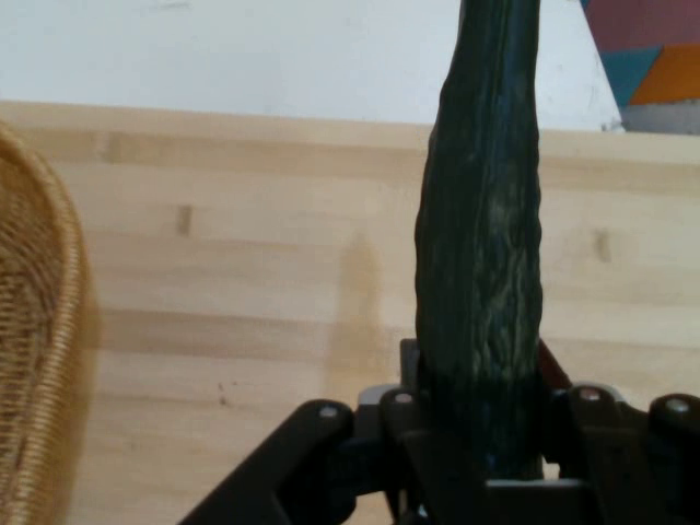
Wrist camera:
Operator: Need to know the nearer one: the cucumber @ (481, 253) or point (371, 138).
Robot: the cucumber @ (481, 253)
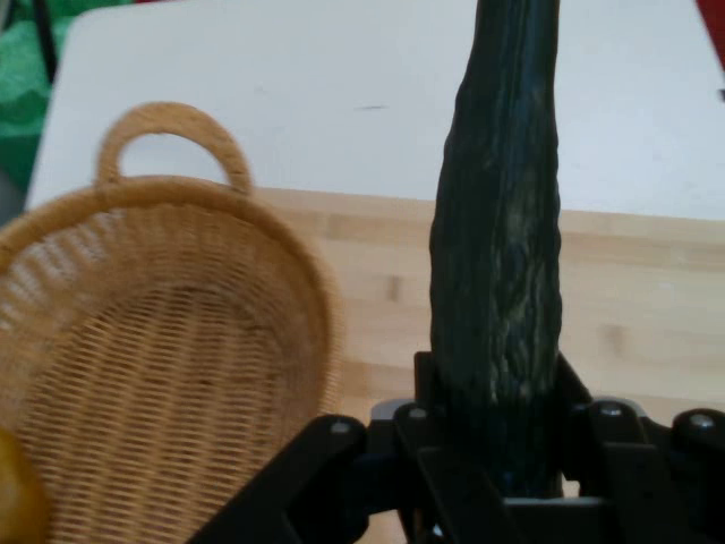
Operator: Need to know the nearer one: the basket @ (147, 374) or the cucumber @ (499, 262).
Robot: the cucumber
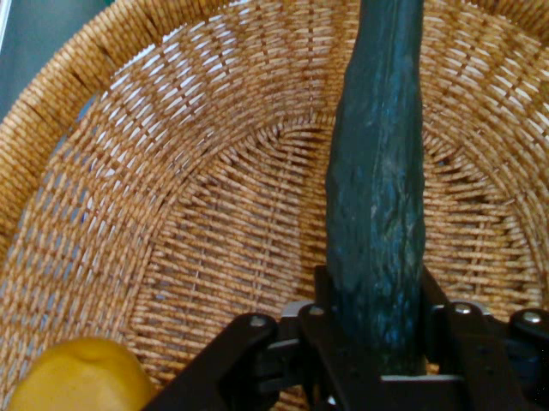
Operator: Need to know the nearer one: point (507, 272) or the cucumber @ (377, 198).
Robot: the cucumber @ (377, 198)
